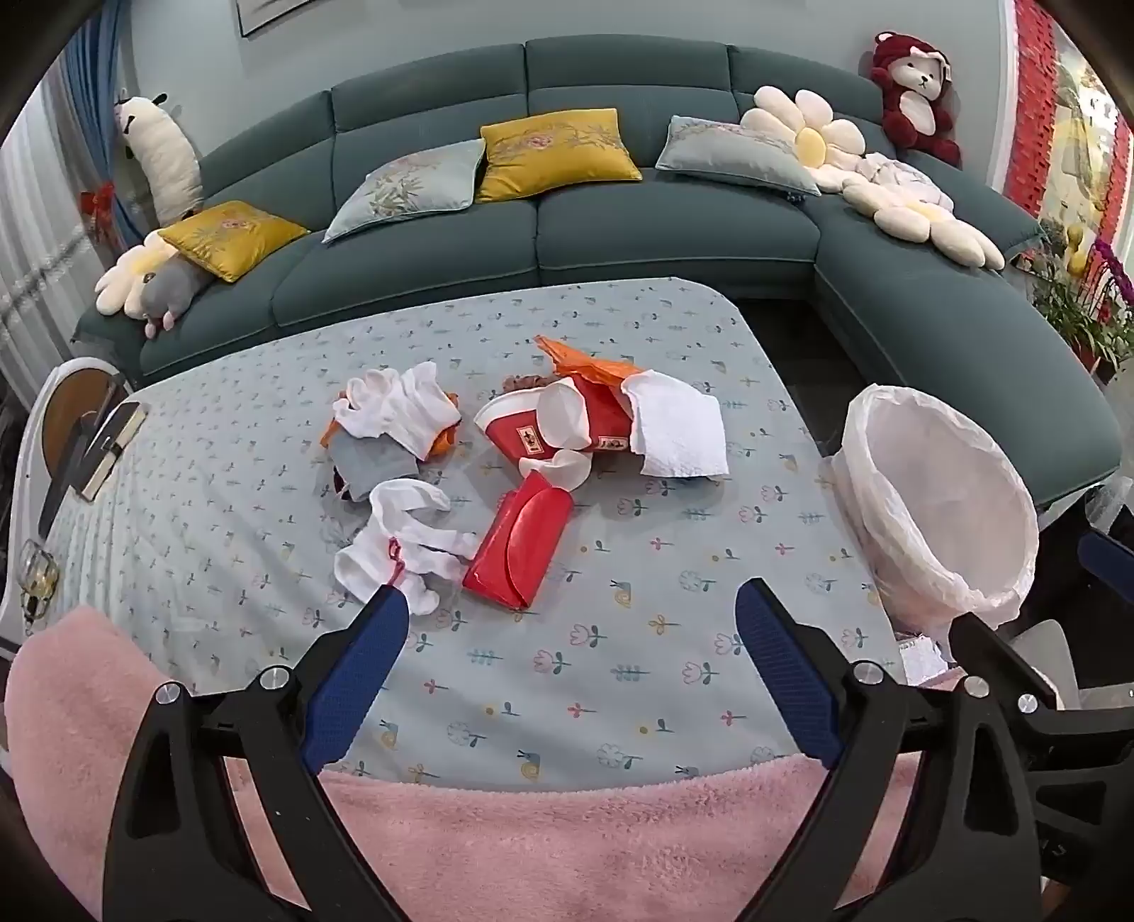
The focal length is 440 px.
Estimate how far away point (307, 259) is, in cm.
93.2
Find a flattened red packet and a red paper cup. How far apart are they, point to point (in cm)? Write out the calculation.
Flattened red packet: pixel (520, 544), depth ≈ 29.0 cm
Red paper cup: pixel (534, 435), depth ≈ 35.5 cm
Gap across the image ≈ 7.7 cm
Depth gap = 35.5 - 29.0 = 6.5 cm
Distance = √(gap across the image² + depth gap²) = √(7.7² + 6.5²) = 10.1 cm
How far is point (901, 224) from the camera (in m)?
0.693
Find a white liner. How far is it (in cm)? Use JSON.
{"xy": [937, 510], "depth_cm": 39.5}
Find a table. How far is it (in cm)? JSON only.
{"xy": [636, 674], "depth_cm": 25.6}
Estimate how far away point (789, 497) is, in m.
0.327
